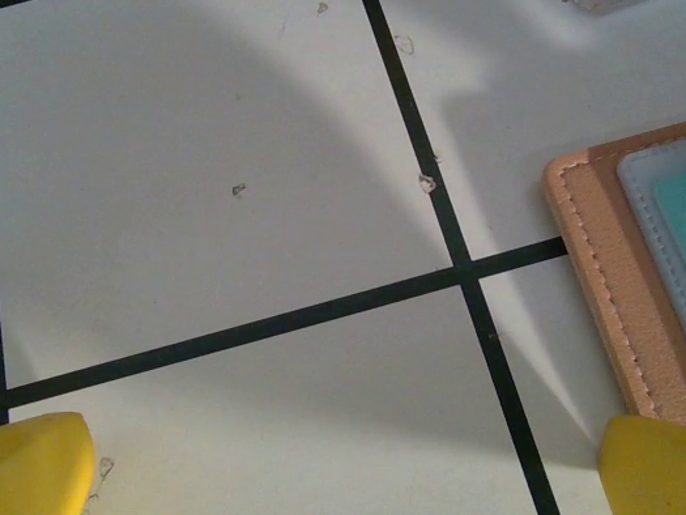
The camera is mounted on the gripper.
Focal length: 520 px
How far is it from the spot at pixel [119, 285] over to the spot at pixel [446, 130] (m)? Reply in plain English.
A string stretched from the spot at pixel [119, 285] to the spot at pixel [446, 130] would measure 0.079 meters.
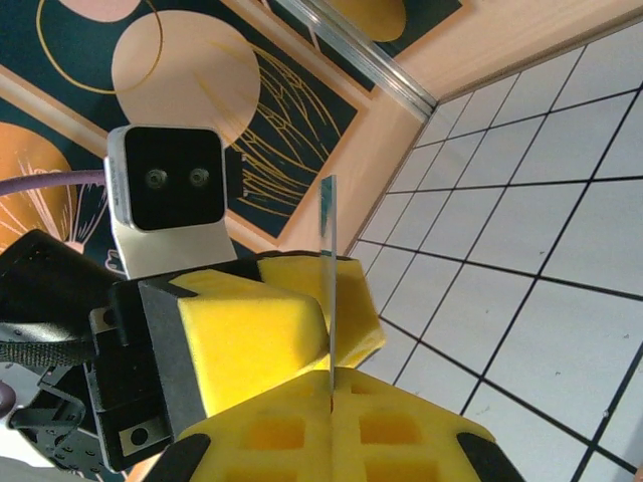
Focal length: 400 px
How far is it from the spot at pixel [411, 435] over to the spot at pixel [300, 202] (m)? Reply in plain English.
A string stretched from the spot at pixel [411, 435] to the spot at pixel [300, 202] would measure 0.723 meters.
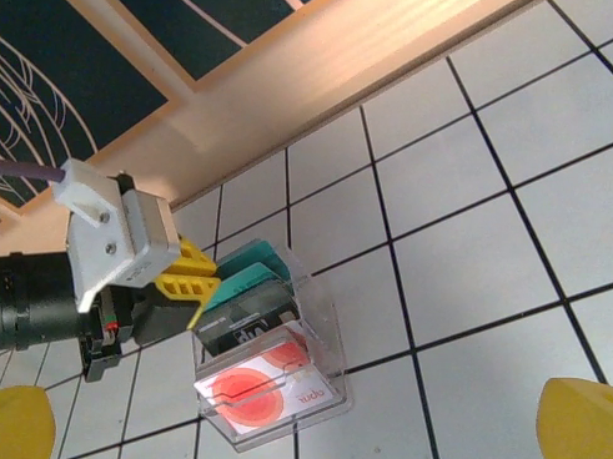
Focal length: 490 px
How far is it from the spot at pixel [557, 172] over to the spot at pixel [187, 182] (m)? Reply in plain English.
A string stretched from the spot at pixel [557, 172] to the spot at pixel [187, 182] would measure 0.457 meters.
